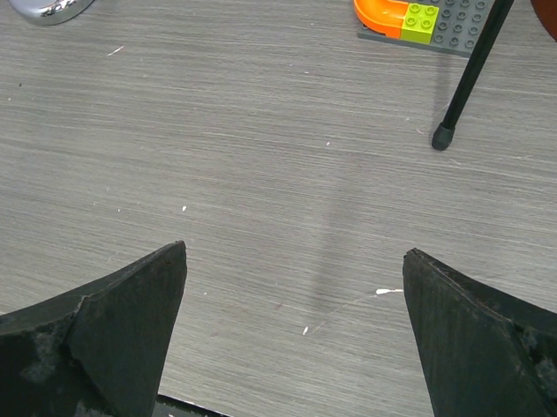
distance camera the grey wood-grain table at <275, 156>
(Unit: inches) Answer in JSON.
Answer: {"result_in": 17}
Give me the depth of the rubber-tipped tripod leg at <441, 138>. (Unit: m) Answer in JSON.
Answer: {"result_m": 0.37}
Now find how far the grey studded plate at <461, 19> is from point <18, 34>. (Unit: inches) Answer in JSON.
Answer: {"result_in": 23}
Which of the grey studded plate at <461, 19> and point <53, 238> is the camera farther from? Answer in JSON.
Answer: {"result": "point <53, 238>"}
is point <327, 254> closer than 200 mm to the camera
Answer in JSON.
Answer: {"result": false}
